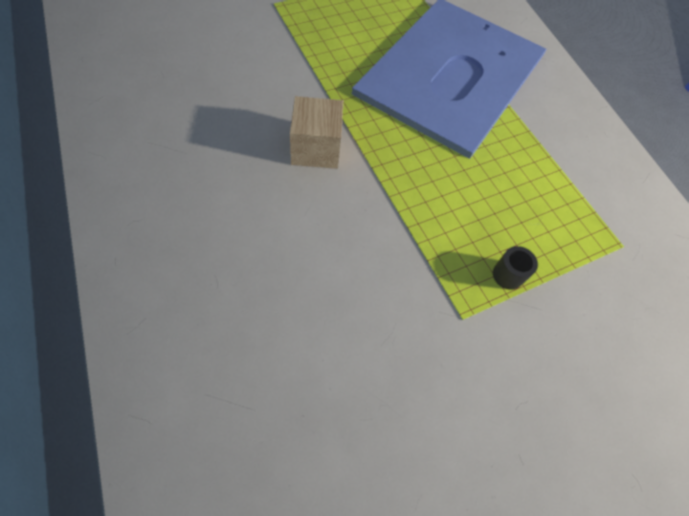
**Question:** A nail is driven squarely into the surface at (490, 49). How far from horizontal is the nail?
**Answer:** 90°

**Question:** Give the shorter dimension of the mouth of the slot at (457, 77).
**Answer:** 4.8 cm

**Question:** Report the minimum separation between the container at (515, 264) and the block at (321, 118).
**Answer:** 19.4 cm

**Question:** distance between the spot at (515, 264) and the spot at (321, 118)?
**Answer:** 24.4 cm

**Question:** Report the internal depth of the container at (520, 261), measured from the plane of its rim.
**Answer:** 2.7 cm

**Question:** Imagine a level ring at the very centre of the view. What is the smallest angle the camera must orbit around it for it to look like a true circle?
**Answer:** 28°

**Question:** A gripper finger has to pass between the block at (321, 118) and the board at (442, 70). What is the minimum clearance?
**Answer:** 5.8 cm

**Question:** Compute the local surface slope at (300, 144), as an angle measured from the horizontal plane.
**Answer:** 90°

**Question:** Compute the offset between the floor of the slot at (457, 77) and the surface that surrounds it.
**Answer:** 0.7 cm

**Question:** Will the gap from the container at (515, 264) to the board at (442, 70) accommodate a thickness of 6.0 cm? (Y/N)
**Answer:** Y

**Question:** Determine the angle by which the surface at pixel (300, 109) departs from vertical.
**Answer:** 90°

